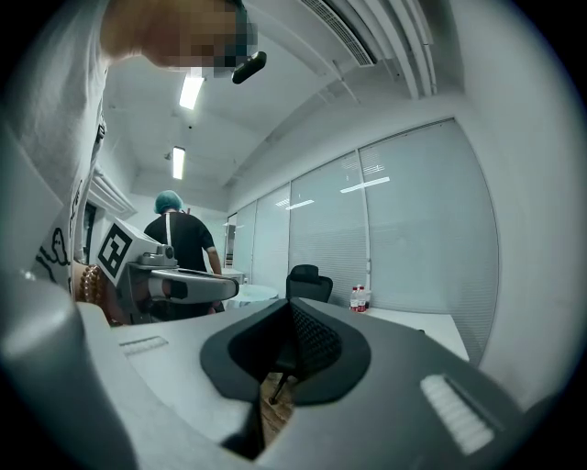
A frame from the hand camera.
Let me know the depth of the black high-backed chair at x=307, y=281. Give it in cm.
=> Approximately 131.3 cm.
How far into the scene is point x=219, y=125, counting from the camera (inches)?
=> It's about 76.4 in away.
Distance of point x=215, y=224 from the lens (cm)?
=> 429.1 cm from the camera.
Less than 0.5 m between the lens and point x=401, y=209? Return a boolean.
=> False
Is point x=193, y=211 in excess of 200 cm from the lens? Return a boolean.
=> True
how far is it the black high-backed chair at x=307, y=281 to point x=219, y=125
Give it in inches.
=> Straight line: 113.9 in.
